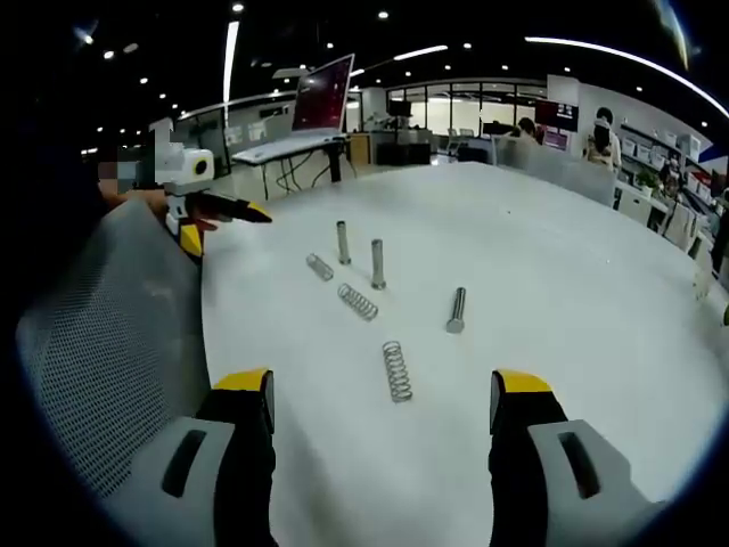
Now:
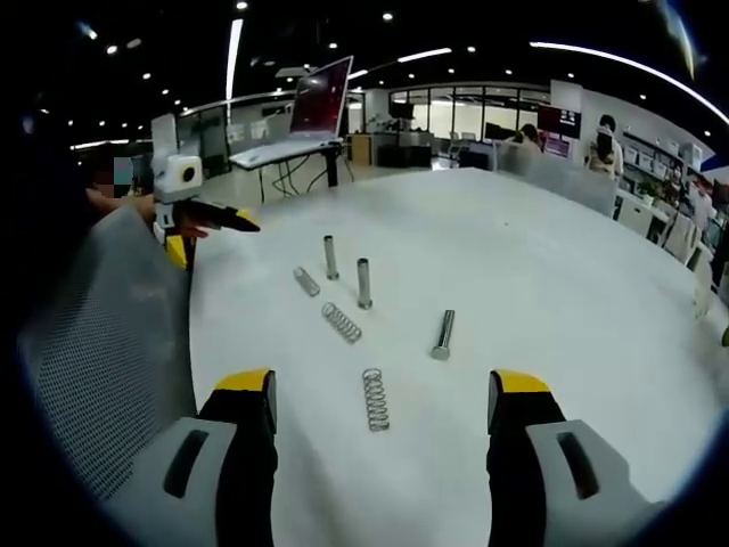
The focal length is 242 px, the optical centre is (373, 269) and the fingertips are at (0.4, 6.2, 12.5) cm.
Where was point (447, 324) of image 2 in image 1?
[459, 300]
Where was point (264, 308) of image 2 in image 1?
[279, 293]
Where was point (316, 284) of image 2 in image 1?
[329, 268]
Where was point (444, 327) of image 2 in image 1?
[457, 303]
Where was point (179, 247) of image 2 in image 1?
[194, 236]
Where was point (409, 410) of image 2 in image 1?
[426, 384]
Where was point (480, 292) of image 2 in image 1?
[487, 272]
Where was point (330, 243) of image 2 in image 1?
[343, 228]
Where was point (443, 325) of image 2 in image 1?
[456, 301]
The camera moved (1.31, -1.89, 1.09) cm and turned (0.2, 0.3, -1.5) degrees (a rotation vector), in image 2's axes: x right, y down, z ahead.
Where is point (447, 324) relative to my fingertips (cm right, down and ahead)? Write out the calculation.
Same point in image 1: (459, 300)
Lens distortion: small
With the camera's turn undone = (459, 300) rotated by (-0.2, -0.3, 1.5) degrees = (457, 303)
Disparity in y = 303 - 324 = -21 px
Pixels from centre = 303 - 269 = 34 px
Depth = (focal length × move down - pixels from centre × move ahead) / disparity = (242 × (-1.89) - 34 × 1.09) / (-21) = (-457.38 - 37.06) / (-21) = -494.44 / (-21) = 23.5 cm
Right of the camera ≈ 7.5 cm
Down from the camera ≈ 5.6 cm
From the fingertips = (right, down, depth) - fingertips = (7.5, 5.6, 23.5) - (0.4, 6.2, 12.5) = (7.1, -0.6, 11.0) cm
Would the fingertips close on that exact spot? no
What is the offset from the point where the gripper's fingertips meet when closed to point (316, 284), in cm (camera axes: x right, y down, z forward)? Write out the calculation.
Same point in image 1: (329, 268)
Lens distortion: small
With the camera's turn undone = (329, 268) rotated by (-0.2, -0.3, 1.5) degrees = (328, 268)
Disparity in y = 268 - 284 = -16 px
Pixels from centre = 268 - 269 = -1 px
Depth = (focal length × move down - pixels from centre × move ahead) / disparity = (242 × (-1.89) - (-1) × 1.09) / (-16) = (-457.38 - (-1.09)) / (-16) = -456.29 / (-16) = 28.5 cm
Right of the camera ≈ -7.0 cm
Down from the camera ≈ 1.8 cm
From the fingertips = (right, down, depth) - fingertips = (-7.0, 1.8, 28.5) - (0.4, 6.2, 12.5) = (-7.4, -4.4, 16.0) cm
Would the fingertips close on that exact spot? no
